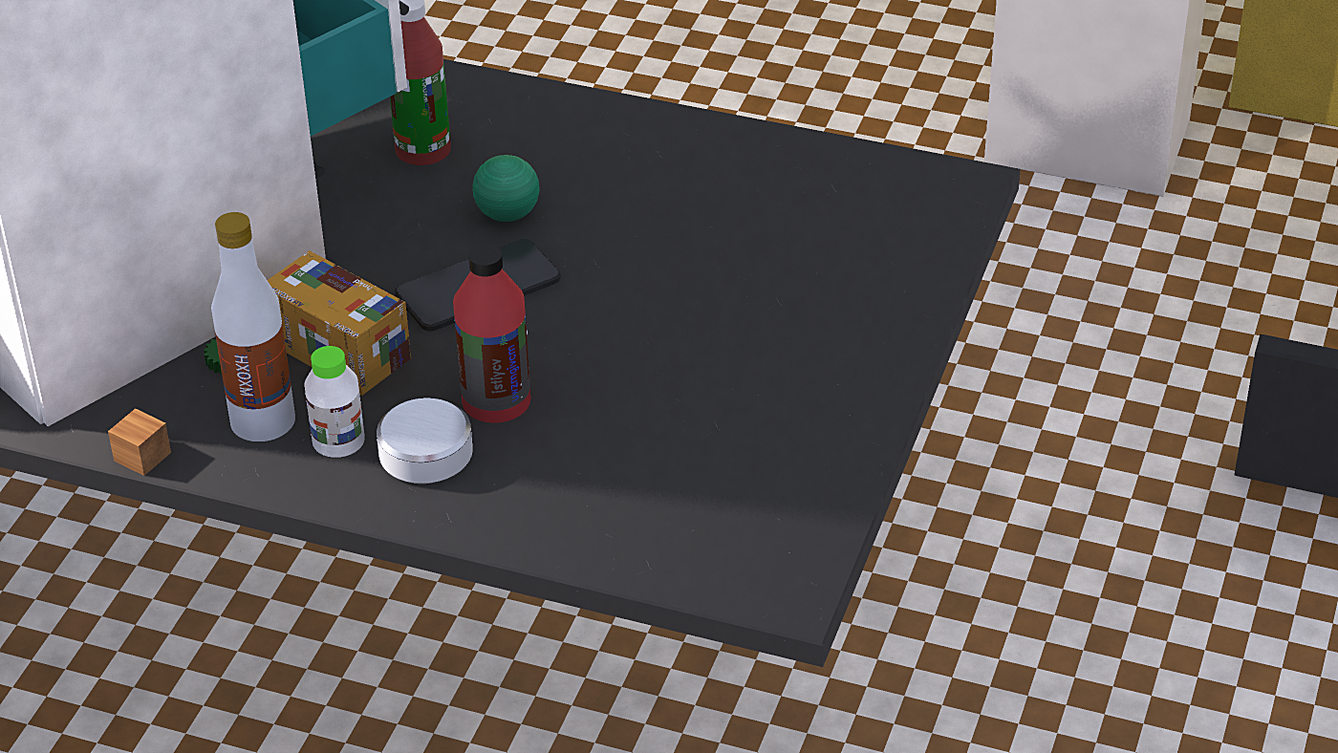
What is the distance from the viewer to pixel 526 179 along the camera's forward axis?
105.66 inches

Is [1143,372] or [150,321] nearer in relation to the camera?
[150,321]

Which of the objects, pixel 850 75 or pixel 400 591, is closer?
pixel 400 591

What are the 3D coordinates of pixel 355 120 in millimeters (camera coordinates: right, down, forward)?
(-331, -269, 2855)

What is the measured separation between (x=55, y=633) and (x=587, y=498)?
3.825 ft

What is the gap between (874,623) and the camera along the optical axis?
3.33 metres

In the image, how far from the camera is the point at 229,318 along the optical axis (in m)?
2.39

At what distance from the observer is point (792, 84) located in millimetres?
4192

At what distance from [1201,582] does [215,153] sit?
1478 millimetres

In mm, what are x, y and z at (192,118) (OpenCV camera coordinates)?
(-428, -231, 2436)

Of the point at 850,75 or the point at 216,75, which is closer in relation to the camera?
the point at 216,75

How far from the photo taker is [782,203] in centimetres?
273.8

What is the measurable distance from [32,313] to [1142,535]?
5.157ft

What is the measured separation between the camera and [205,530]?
3473 mm

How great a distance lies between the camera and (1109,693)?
324.1 centimetres

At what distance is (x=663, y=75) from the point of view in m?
4.21

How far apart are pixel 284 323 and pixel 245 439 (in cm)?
12.7
